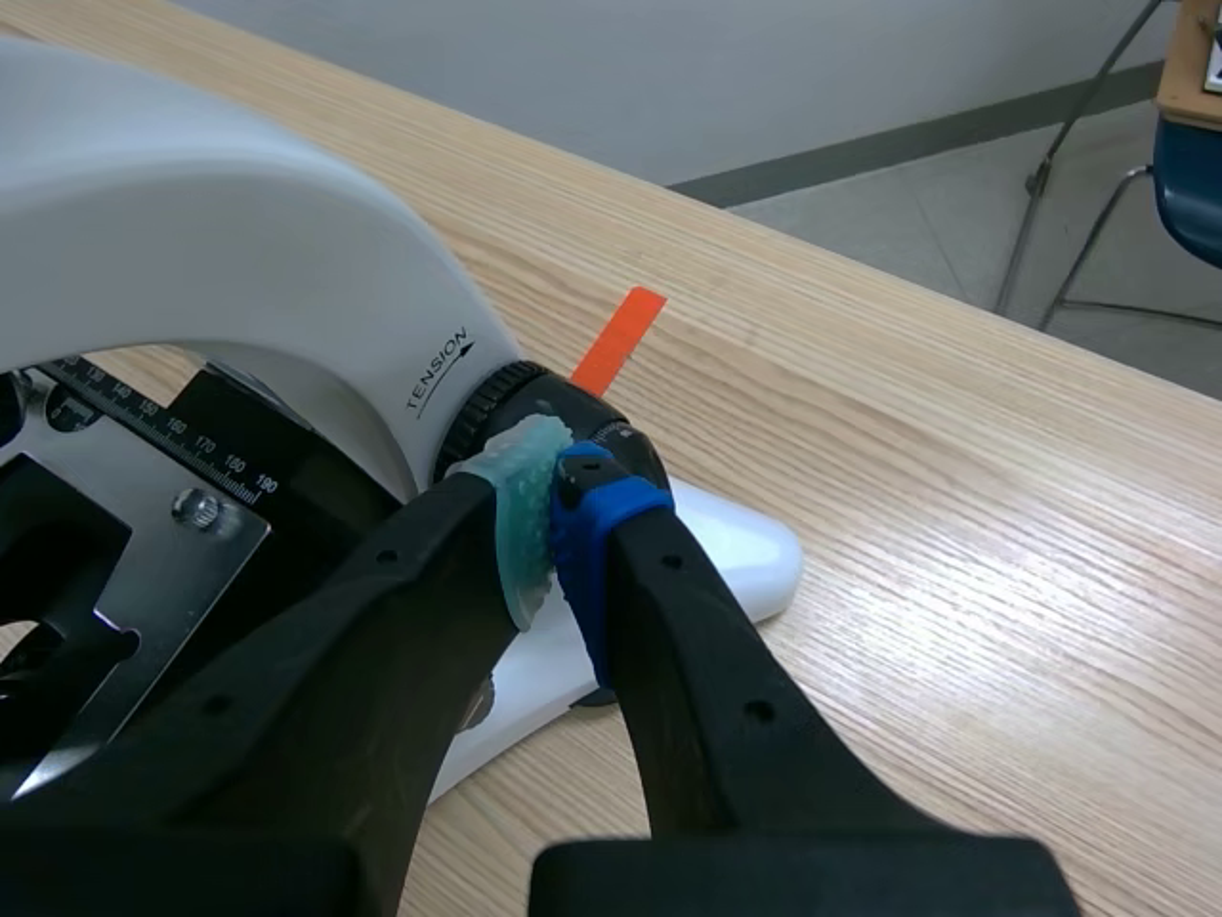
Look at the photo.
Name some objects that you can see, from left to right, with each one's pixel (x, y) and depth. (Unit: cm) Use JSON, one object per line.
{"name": "orange strip", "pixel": [602, 362], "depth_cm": 39.0}
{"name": "wooden desk", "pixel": [1009, 604], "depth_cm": 31.7}

